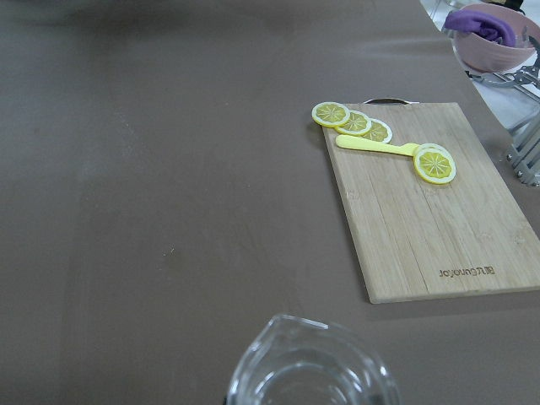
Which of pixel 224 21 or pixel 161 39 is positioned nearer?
pixel 161 39

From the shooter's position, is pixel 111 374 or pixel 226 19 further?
pixel 226 19

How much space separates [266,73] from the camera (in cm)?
68.6

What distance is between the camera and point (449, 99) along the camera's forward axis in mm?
689

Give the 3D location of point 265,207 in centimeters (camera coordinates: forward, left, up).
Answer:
(51.1, 0.7, -0.8)

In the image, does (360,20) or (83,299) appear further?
(360,20)

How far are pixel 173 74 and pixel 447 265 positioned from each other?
1.683 ft

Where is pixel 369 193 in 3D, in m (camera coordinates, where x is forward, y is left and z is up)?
(0.520, -0.132, 0.010)

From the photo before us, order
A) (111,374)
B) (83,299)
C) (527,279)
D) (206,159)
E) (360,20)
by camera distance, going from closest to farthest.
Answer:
(111,374) < (83,299) < (527,279) < (206,159) < (360,20)

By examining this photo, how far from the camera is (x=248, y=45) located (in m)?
0.733

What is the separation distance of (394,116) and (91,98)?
476mm

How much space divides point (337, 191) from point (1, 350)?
0.422 meters

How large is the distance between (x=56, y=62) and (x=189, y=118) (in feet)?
0.859

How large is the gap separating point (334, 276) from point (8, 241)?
0.379 m

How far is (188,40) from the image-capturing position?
0.726 m

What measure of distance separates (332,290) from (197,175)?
0.236 metres

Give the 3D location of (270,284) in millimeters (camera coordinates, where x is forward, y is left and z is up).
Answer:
(447, 1, -96)

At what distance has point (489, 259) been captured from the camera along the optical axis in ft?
1.554

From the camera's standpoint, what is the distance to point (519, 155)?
575 millimetres

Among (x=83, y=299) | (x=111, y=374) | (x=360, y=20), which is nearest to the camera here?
(x=111, y=374)

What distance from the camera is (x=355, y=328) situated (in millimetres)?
425

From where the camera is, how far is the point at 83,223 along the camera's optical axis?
472 mm

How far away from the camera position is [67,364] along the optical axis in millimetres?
376
